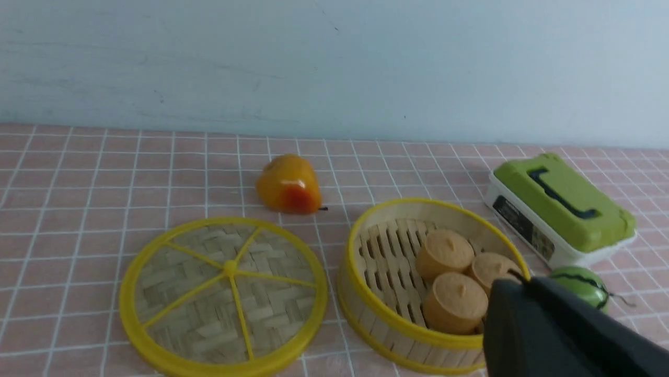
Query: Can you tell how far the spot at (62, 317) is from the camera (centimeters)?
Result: Close to 48.4 cm.
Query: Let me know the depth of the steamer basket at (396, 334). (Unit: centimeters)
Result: 48.4 cm or so.
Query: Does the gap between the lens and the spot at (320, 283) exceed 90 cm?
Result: no
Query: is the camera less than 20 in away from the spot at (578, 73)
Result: no
